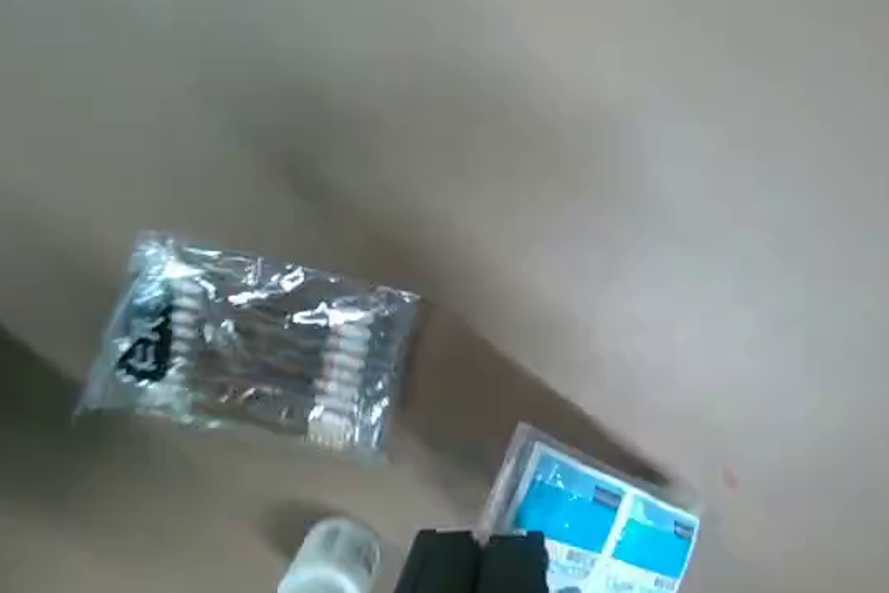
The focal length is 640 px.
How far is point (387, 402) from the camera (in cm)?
25.6
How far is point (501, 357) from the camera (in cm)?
25.3
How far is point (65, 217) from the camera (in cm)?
23.5
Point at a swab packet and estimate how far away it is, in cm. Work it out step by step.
Location: (251, 351)
Opposite edges: (109, 321), (402, 382)
Span in pixels = √((402 − 109)² + (382 − 321)²) = 299 px
Real span ≈ 11.5 cm
Depth = focal length × real span / span in pixels = 640 × 11.5 / 299 = 24.6 cm
